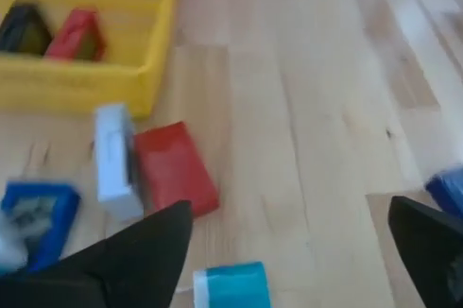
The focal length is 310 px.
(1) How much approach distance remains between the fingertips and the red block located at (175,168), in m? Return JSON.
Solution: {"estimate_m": 0.074}
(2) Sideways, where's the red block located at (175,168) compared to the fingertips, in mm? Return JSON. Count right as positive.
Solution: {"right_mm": -65}
